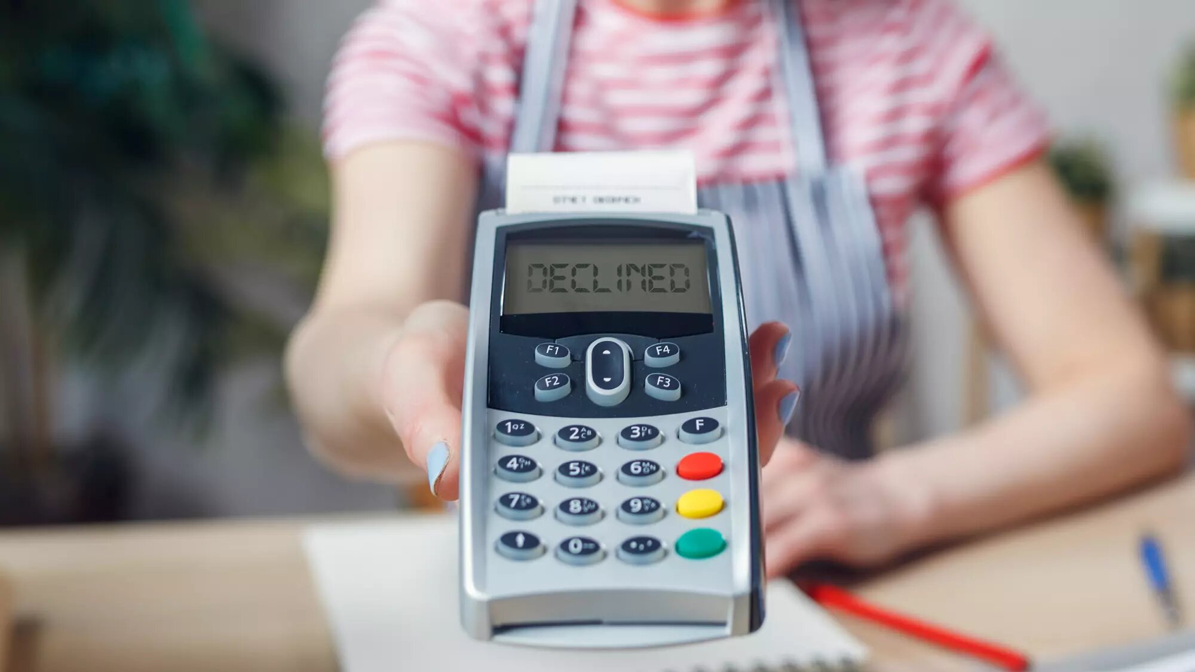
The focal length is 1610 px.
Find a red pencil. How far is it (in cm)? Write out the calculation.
Pixel: (915, 626)
Edges: (803, 586), (1027, 667)
Apparent size = √((1027 - 803)² + (667 - 586)²) = 238 px
Physical size ≈ 12.2 cm
Depth = focal length × physical size / apparent size = 1610 × 12.2 / 238 = 82.5 cm
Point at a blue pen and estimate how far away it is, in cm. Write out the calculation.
Pixel: (1160, 579)
Edges: (1145, 533), (1177, 626)
Apparent size = √((1177 - 1145)² + (626 - 533)²) = 98 px
Physical size ≈ 5.4 cm
Depth = focal length × physical size / apparent size = 1610 × 5.4 / 98 = 88.7 cm
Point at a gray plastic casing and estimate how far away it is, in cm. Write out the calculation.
Pixel: (607, 582)
Edges: (600, 213), (614, 647)
Apparent size = √((614 - 600)² + (647 - 213)²) = 434 px
Physical size ≈ 15.1 cm
Depth = focal length × physical size / apparent size = 1610 × 15.1 / 434 = 56.0 cm
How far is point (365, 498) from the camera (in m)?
1.20
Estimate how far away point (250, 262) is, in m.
1.20
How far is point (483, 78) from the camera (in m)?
0.79
